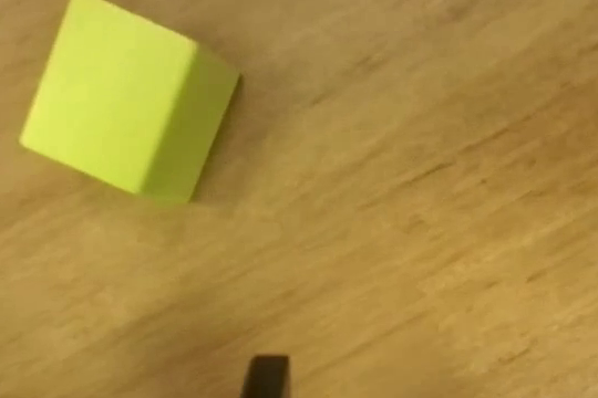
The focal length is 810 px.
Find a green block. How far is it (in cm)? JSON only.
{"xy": [135, 86], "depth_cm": 16.7}
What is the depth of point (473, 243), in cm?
19.9
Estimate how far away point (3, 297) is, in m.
0.203
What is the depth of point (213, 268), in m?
0.201
